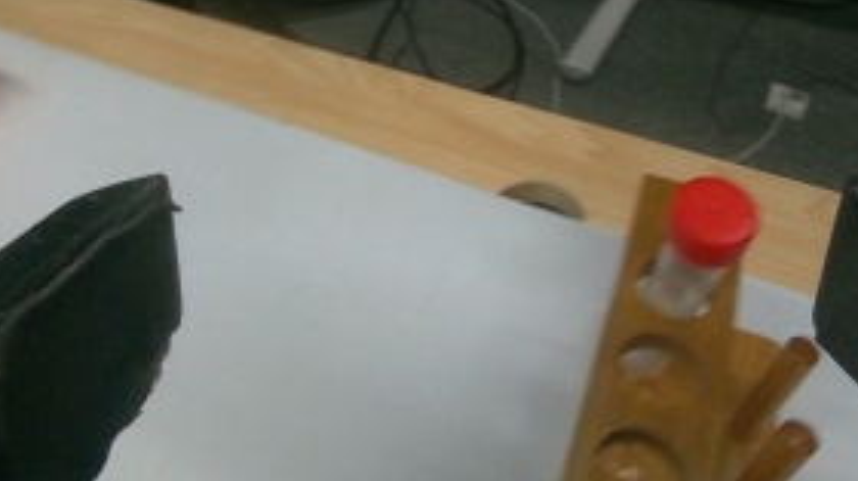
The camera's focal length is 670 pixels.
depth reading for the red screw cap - 162 millimeters
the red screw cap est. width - 20 millimeters
